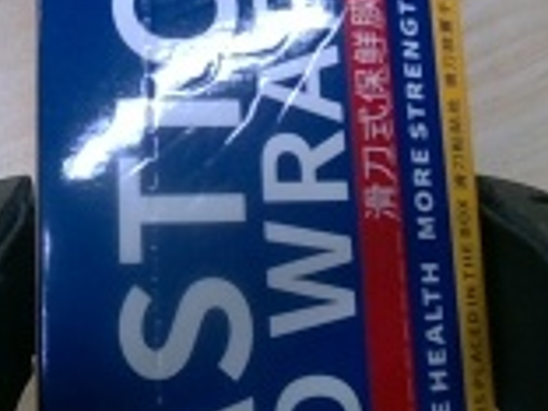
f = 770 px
does the wrap box at (247, 114) exceed 200 millimeters in distance from the camera
Answer yes or no. No.
Tell me the distance from the camera to the spot at (525, 163). Tell me briefly. I'd estimate 159 millimeters.
Quick one: depth of the spot at (22, 103)? Tell me briefly. I'd say 129 millimeters.
How much is the distance from the spot at (212, 201) to the spot at (131, 324)? Tell me briefly. I'd say 14 millimeters.
At what distance from the camera does the spot at (430, 142) appear? Tell me briefly. Its depth is about 79 millimeters.
Depth check: is the spot at (212, 201) in front of the spot at (475, 138) from the camera's point of view? Answer yes or no. Yes.
What's the length of the vector from the wrap box at (247, 114) to the spot at (22, 103)? Tell me briefly. 70 millimeters or so.
